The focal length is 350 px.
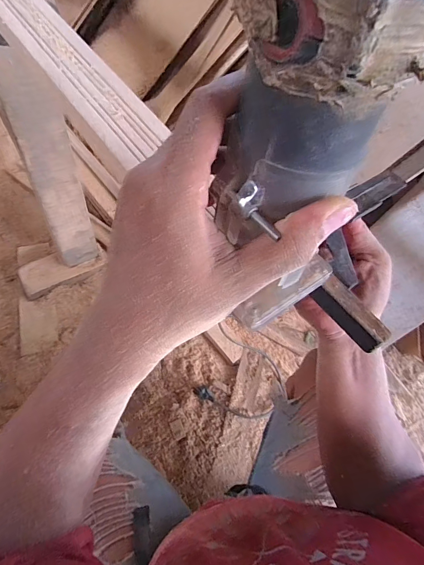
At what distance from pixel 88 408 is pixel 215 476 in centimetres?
76.9

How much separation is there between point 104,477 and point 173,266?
1.810 feet

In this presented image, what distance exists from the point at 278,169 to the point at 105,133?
229mm

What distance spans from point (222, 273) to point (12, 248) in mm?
1247

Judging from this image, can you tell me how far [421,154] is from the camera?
0.900 meters

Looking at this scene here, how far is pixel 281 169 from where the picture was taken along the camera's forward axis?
16.0cm

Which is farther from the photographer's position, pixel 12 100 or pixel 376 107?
pixel 12 100

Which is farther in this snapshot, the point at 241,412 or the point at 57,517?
the point at 241,412

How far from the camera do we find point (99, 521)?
1.717 feet

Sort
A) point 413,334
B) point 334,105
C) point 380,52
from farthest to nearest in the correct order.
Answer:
1. point 413,334
2. point 334,105
3. point 380,52

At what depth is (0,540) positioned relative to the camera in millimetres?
246

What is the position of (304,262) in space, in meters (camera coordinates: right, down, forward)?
(0.046, -0.010, 0.173)

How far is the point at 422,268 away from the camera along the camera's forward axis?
37.21 inches

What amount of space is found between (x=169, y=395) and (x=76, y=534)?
0.665 metres

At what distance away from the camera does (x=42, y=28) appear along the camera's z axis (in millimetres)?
411

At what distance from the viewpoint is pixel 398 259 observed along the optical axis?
100.0 cm

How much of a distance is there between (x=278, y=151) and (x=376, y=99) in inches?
1.63

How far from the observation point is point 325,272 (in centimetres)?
25.3

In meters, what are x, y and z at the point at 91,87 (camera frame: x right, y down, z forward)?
(-0.124, -0.201, 0.358)

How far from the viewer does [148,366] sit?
19.6 cm

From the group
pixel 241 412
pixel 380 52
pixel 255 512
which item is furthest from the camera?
pixel 241 412

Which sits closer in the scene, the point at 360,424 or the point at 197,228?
the point at 197,228

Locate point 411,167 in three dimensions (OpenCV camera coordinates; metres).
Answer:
(0.524, -0.303, 0.919)
